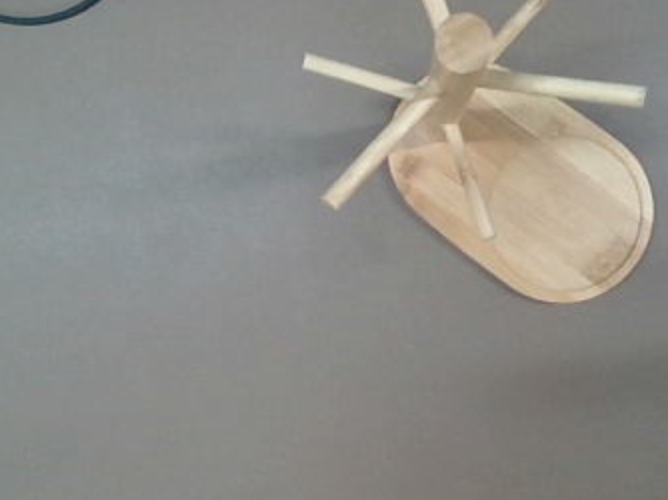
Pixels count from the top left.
Taking depth into account, point <73, 51> and point <271, 121> are 16.2 cm apart.
The 3D distance between point <415, 147> and point <667, 177> comes to 19.8 cm.
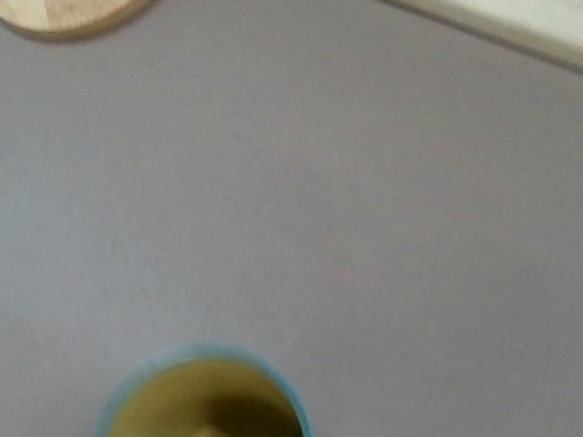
Taking depth into account, point <560, 129> and point <455, 220> are 7.1 cm apart.
The 3D distance between point <463, 429> and point <497, 383> comes to 2.7 cm.
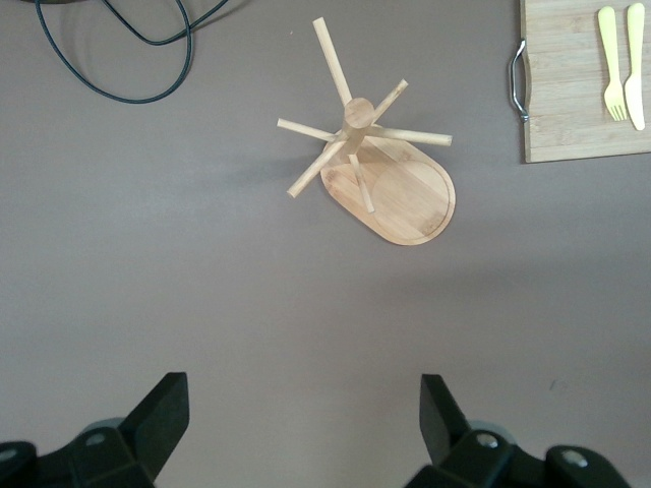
Taking depth into account, point <314, 454> and point <193, 434> are 20.5 cm apart.
The 3D distance between point <199, 104> and point <329, 390> comes to 49.3 cm.
